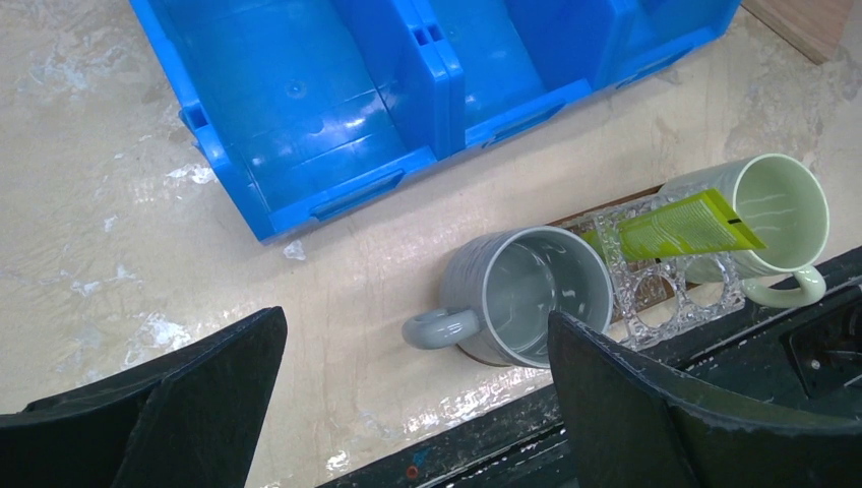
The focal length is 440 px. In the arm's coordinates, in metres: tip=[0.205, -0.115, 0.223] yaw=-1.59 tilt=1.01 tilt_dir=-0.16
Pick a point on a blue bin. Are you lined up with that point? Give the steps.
Blue bin: pixel (340, 92)
Spot straight below the gripper: (368, 316)
Offset right in the image ≈ -0.031 m
Offset up in the image ≈ 0.188 m
Image right, in the arm's axes = (cos(yaw), sin(yaw)) = (cos(-1.59), sin(-1.59)) = (-0.019, -1.000)
Image up, in the arm's axes = (-sin(yaw), cos(yaw)) = (1.000, -0.019)
Move = offset right × image right + offset up × image up = -0.031 × (-0.019, -1.000) + 0.188 × (1.000, -0.019) = (0.189, 0.027) m
New position = tip + move = (0.205, -0.115) + (0.189, 0.027) = (0.394, -0.088) m
Length of the move = √(0.189² + 0.027²) = 0.191 m
Lined up (within 0.02 m)? 0.191 ≥ 0.02, so no
